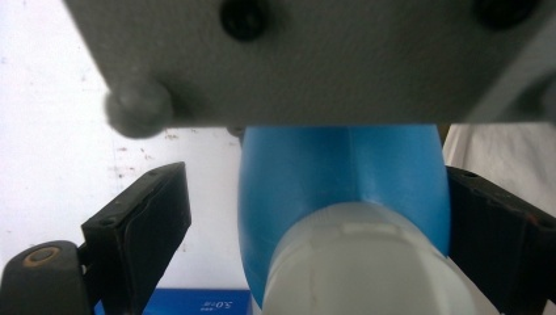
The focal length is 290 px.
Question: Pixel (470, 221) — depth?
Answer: 7.8 centimetres

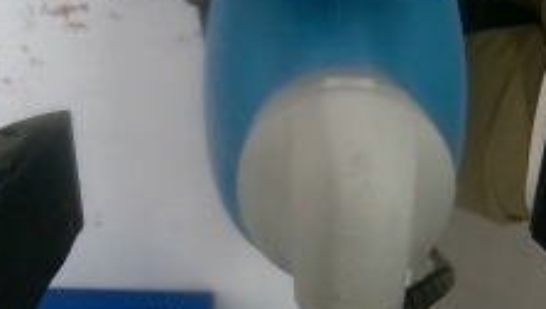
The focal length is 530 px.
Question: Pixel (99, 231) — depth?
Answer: 37.7 centimetres

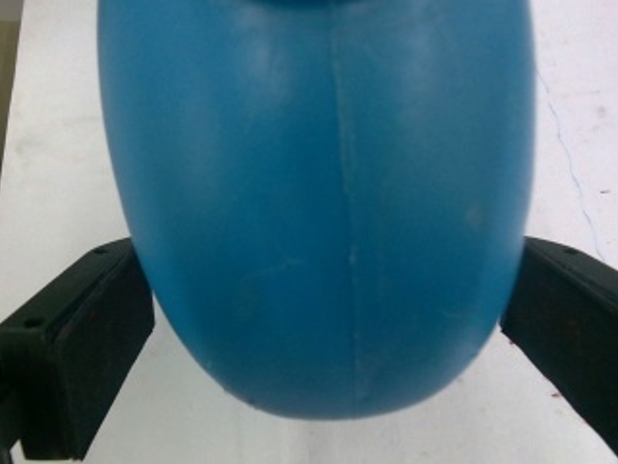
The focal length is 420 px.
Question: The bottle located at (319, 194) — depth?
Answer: 3.7 centimetres

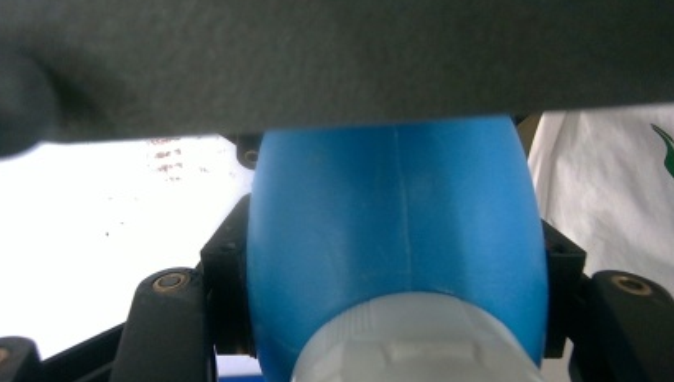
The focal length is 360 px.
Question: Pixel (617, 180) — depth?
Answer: 34.0 centimetres

